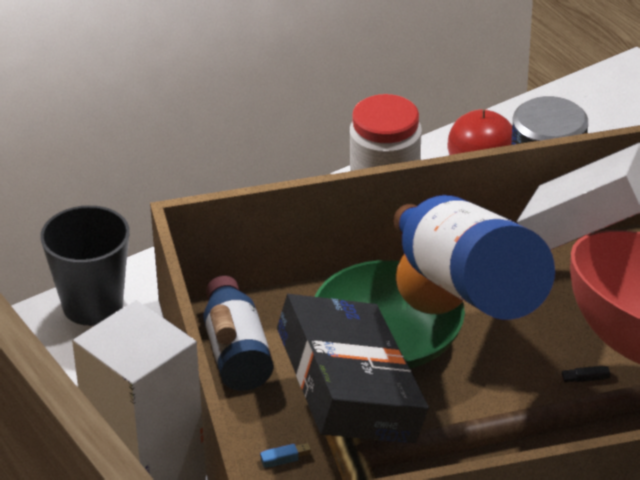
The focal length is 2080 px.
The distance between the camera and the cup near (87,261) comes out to 190 cm.
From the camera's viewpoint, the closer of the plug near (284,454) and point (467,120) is the plug near (284,454).
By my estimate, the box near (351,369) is 176 cm from the camera.
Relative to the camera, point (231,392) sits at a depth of 189 cm.
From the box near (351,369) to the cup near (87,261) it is 29 cm.
